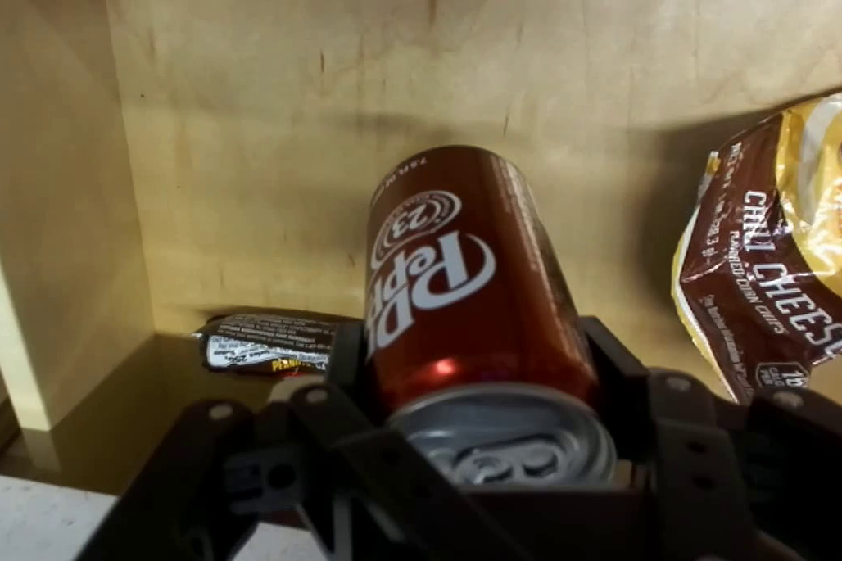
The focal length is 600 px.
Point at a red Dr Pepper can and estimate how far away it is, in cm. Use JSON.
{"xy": [479, 367], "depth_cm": 12.4}
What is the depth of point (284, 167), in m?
0.26
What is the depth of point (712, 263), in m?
0.22
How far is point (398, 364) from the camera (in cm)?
13.3
